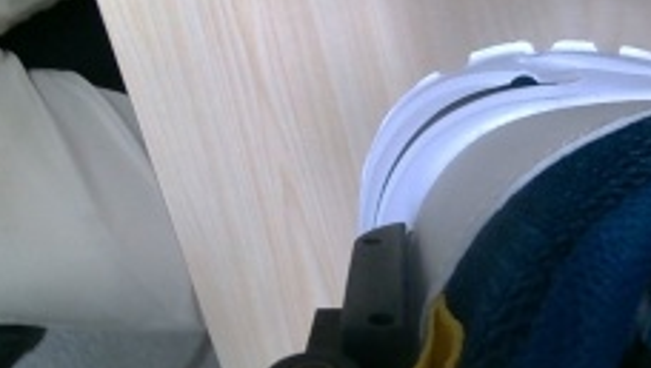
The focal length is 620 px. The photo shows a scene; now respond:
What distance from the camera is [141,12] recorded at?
351 mm

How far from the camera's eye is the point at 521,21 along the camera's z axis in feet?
1.064

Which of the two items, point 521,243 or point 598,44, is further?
point 598,44

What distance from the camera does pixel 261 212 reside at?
0.358m

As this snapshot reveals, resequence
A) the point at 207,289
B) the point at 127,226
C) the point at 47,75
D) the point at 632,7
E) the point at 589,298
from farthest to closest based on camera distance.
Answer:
the point at 47,75, the point at 127,226, the point at 207,289, the point at 632,7, the point at 589,298

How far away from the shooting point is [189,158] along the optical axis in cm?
35.8

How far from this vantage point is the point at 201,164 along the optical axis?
0.358 metres

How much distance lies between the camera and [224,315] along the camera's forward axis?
369 millimetres

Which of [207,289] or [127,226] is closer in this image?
[207,289]

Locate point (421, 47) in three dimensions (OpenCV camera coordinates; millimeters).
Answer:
(52, -72, 334)

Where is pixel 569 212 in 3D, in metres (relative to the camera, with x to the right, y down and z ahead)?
(0.029, 0.003, 0.071)

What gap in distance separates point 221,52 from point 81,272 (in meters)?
0.188

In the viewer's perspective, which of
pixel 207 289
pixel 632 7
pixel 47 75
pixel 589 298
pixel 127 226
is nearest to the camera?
pixel 589 298

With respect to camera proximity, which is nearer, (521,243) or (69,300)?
(521,243)

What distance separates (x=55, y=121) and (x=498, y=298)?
1.475 ft

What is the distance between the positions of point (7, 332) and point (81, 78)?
9.55 inches

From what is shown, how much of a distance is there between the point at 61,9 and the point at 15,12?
3.4cm

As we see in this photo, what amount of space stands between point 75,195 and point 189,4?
167 millimetres

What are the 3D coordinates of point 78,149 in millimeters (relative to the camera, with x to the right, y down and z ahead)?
(-166, -22, 452)

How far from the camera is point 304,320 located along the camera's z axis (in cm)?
36.3

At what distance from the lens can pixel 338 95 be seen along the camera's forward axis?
34.3cm

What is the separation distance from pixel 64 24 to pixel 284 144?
0.286m

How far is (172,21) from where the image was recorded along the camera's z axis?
349 millimetres
